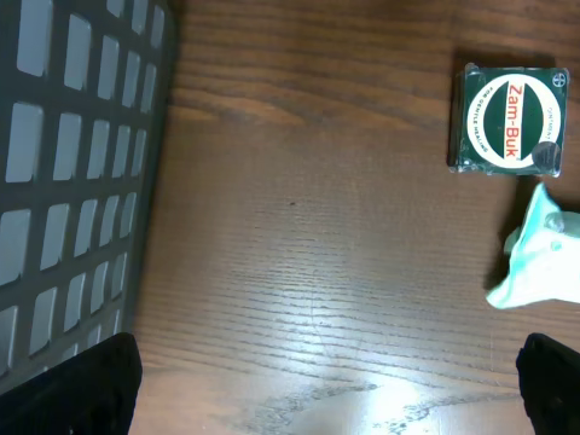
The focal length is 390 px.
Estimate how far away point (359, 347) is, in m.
0.278
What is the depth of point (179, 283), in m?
0.281
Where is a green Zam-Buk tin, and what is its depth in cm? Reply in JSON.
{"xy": [509, 110], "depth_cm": 23.3}
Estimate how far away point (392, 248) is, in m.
0.269
